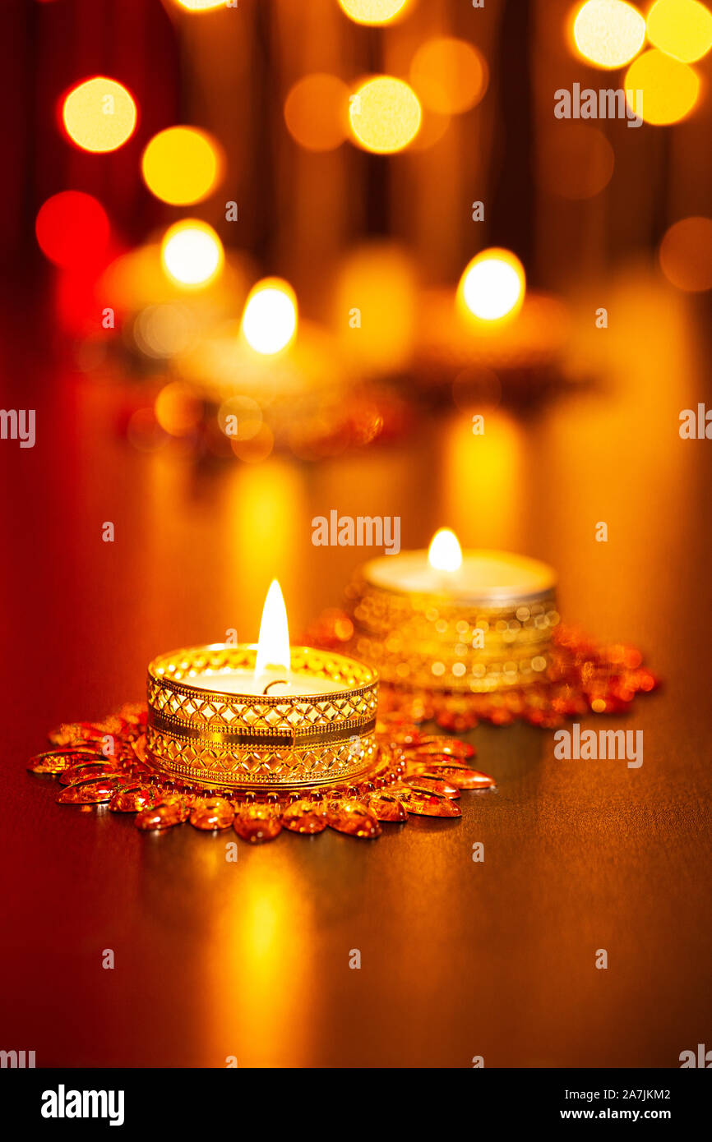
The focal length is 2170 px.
The blurred oil lamp in background at (474, 642) — real length? Give it in centimeters. A rough figure will do. roughly 7 cm
quick check: the white wax at (466, 578) or the gold patterned candle holder at (261, 722) closer to cam? the gold patterned candle holder
Measure longest side of the white wax at (466, 578). Give it in centimeters. A rough figure will do. roughly 4 cm
